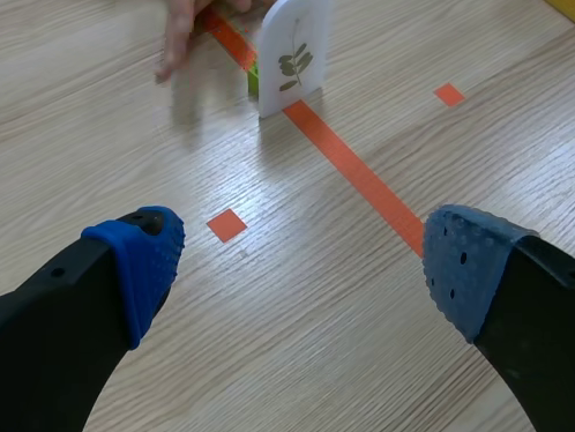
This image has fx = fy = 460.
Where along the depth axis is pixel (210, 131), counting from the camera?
The camera is 33 cm from pixel (210, 131).
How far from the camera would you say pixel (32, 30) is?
37 cm.
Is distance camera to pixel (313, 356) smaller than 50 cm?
yes
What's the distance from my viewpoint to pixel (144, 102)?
It's roughly 34 cm from the lens.
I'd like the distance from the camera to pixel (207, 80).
36 cm, roughly.
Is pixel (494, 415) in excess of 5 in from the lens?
yes
